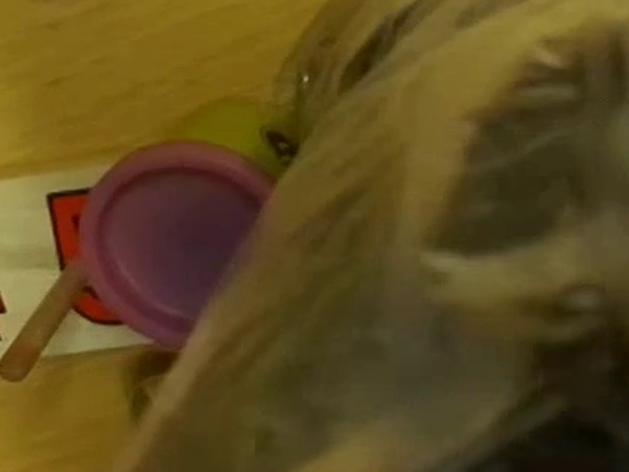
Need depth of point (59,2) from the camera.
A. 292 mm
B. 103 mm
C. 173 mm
A.
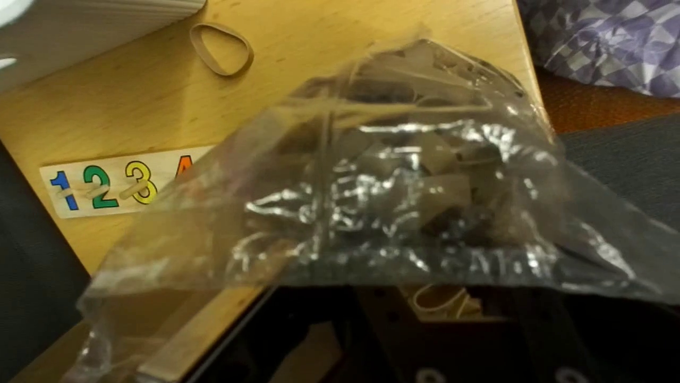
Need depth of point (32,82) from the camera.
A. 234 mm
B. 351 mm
B.
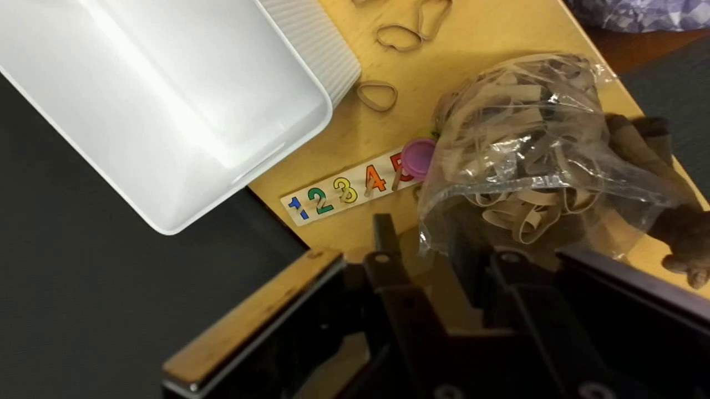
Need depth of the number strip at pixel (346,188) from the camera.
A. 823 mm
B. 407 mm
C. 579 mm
C.
